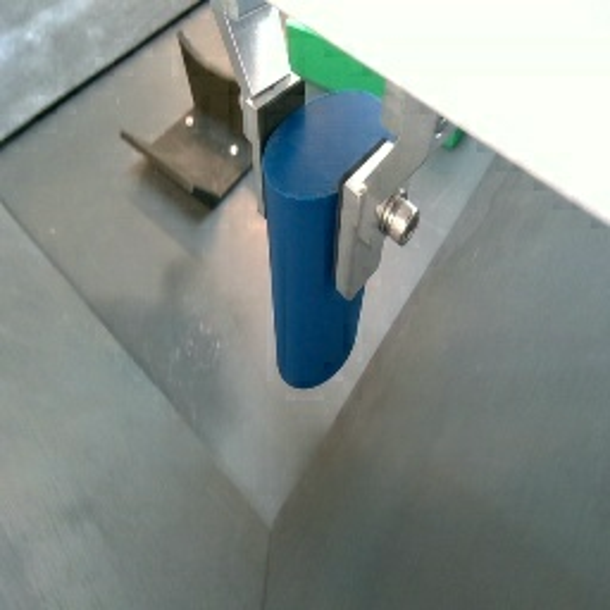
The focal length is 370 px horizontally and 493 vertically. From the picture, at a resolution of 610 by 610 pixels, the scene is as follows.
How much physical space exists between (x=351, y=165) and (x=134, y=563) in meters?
0.178

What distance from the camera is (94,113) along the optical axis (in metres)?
0.493

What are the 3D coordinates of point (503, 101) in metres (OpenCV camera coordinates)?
(0.036, -0.026, 0.064)

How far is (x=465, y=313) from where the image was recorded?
0.791 feet

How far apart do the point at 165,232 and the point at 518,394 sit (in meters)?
0.331

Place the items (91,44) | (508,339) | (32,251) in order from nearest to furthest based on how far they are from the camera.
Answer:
(508,339)
(32,251)
(91,44)

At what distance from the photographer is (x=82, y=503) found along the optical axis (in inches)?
7.76

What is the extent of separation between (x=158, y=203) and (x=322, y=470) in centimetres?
28.5

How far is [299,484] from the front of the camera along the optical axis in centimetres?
25.5

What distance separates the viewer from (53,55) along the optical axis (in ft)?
1.654

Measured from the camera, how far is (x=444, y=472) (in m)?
0.171

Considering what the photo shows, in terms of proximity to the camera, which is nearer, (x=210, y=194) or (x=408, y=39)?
(x=408, y=39)

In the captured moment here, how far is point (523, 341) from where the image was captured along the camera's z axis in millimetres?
189

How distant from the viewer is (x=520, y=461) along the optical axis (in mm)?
148

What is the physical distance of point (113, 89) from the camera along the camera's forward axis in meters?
0.515

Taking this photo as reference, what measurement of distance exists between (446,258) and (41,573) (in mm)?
307

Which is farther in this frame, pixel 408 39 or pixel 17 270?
pixel 17 270

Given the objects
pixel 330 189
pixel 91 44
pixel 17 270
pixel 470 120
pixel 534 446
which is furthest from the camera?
pixel 91 44

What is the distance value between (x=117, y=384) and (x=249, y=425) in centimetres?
10.0

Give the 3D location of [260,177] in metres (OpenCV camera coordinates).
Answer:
(-0.014, -0.036, 0.140)

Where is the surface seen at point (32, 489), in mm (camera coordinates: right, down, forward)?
(-138, 72, 191)

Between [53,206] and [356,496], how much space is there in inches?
16.09

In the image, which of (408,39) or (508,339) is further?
(508,339)
